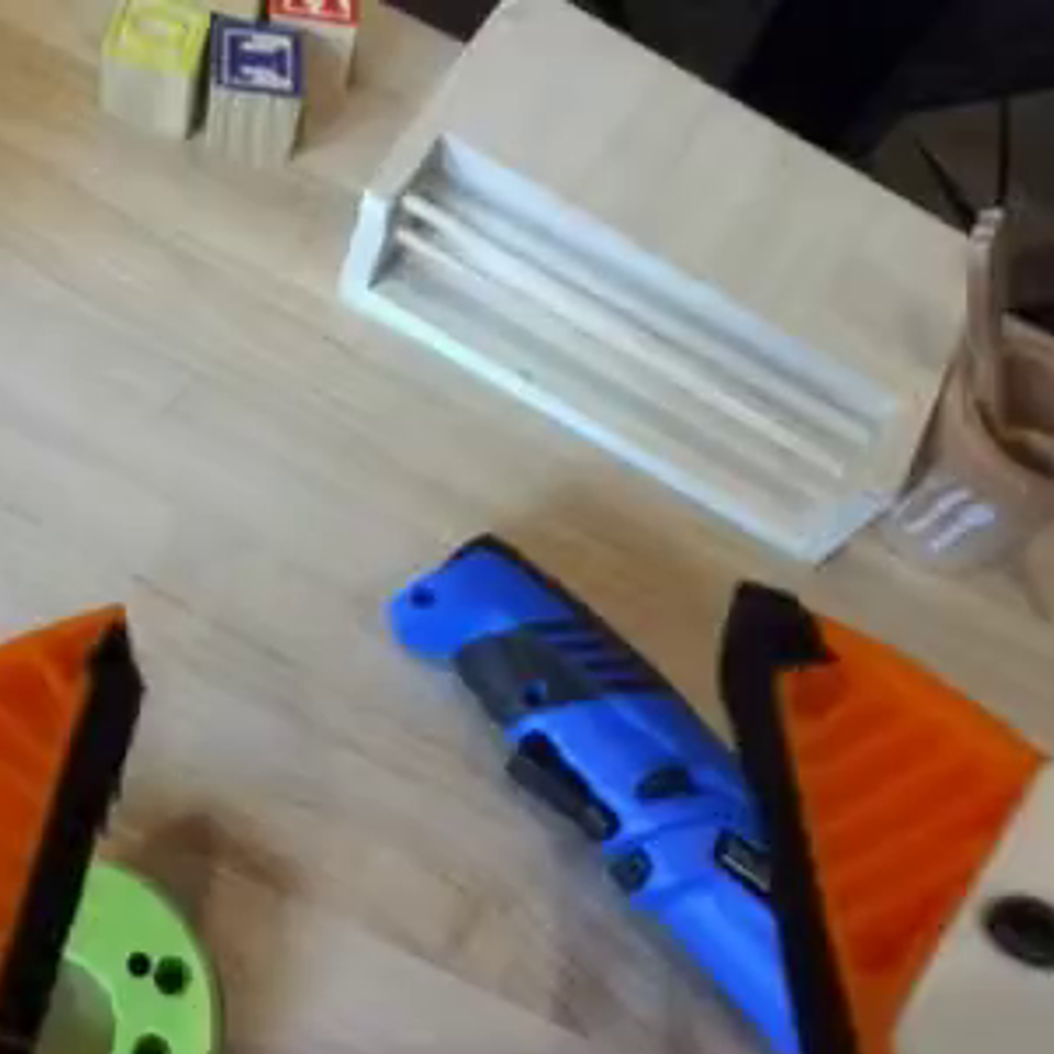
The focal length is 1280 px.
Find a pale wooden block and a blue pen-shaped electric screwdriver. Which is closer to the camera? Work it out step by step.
Pale wooden block: at (148, 82), depth ≈ 43.9 cm
Blue pen-shaped electric screwdriver: at (614, 751), depth ≈ 35.5 cm
Comparison: 35.5 < 43.9
Closer: blue pen-shaped electric screwdriver
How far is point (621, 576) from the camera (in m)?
0.424
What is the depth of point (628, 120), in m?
0.441
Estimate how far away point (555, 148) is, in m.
0.427
